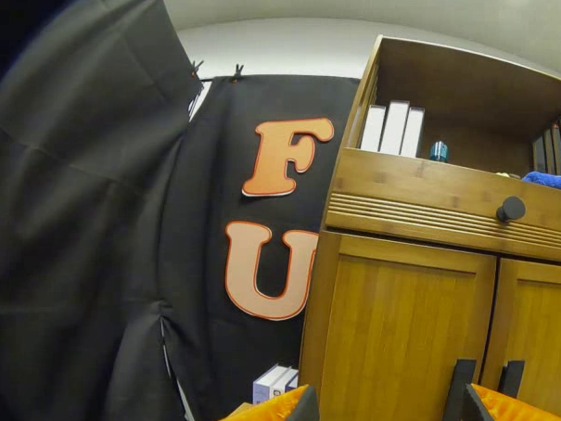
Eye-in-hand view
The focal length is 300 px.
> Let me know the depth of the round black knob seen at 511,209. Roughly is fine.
about 33 cm
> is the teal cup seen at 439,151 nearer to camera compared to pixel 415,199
no
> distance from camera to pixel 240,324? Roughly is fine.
about 89 cm
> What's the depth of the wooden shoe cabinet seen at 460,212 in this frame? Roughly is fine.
about 38 cm
